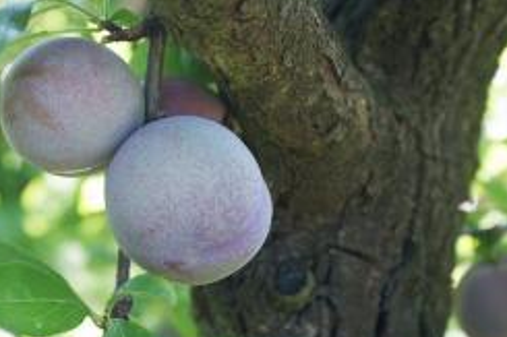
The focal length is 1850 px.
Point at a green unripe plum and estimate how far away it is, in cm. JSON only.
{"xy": [187, 199], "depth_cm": 54.5}
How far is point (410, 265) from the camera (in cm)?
70.7
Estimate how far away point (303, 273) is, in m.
0.678
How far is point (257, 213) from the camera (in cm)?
55.9
